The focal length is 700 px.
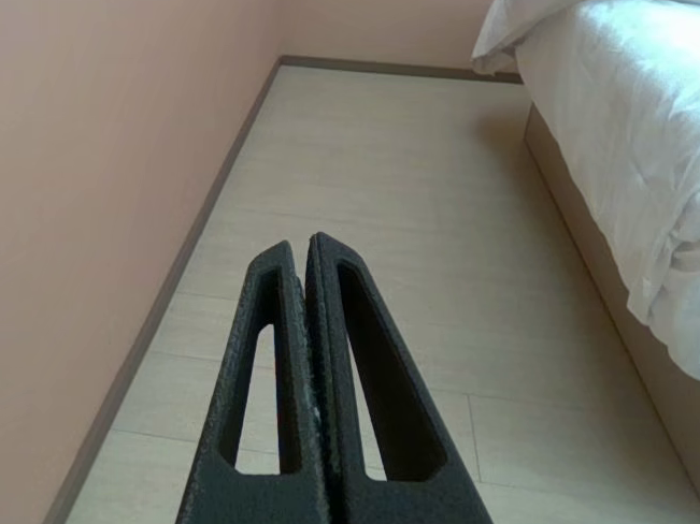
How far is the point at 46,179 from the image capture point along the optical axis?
2.404ft

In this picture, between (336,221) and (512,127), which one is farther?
(512,127)

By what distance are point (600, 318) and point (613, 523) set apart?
53.0 centimetres

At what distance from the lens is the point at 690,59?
3.212ft

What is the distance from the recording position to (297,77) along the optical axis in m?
2.735

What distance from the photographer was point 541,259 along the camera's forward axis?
165.3 centimetres

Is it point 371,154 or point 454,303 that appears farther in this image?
point 371,154

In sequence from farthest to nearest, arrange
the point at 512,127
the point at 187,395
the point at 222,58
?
the point at 512,127, the point at 222,58, the point at 187,395

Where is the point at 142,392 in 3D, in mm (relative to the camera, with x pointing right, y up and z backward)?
(-340, -214, -1101)

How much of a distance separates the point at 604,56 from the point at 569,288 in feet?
1.744

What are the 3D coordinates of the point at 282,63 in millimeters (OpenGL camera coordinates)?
(-284, 803, -2864)

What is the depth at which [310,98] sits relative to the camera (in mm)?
2535

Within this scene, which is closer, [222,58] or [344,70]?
[222,58]

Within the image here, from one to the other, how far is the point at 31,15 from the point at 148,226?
53.1cm

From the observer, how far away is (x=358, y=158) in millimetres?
2074

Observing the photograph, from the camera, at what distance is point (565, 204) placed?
72.18 inches

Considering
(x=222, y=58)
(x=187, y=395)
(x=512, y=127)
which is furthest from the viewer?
(x=512, y=127)

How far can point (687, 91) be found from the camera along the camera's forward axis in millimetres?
906

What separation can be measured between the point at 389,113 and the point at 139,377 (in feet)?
5.194

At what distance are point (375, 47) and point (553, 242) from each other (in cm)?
142.0

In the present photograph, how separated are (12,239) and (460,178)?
1507 mm

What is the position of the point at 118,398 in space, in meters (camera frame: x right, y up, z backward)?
(-0.364, -0.217, -1.053)

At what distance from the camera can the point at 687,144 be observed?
0.836 meters
